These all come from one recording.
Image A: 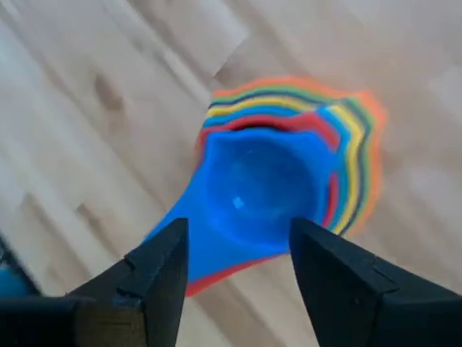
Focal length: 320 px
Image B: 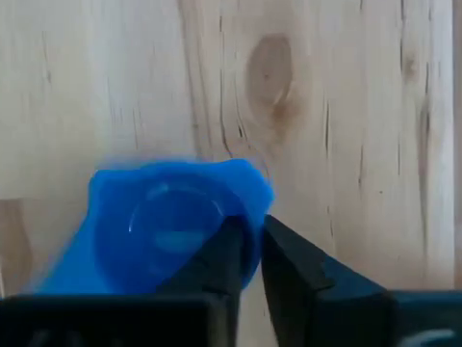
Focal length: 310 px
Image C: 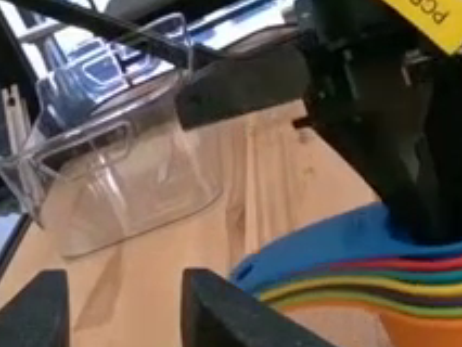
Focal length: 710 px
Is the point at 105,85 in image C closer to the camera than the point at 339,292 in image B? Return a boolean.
False
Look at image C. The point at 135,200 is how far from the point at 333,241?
About 33.0cm.
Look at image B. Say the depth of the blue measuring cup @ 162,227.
About 11.6cm.
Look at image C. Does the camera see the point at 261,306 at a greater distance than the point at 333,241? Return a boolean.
False
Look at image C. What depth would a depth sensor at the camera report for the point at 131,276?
About 51.5cm.
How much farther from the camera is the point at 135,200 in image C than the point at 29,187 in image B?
50.7cm.
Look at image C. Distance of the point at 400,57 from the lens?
About 29.5cm.
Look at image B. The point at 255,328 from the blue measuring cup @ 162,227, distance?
About 5.4cm.
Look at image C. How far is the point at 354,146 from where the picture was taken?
About 31.3cm.
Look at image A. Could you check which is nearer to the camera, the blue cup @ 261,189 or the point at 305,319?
The blue cup @ 261,189.
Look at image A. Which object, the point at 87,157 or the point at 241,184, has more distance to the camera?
The point at 87,157.
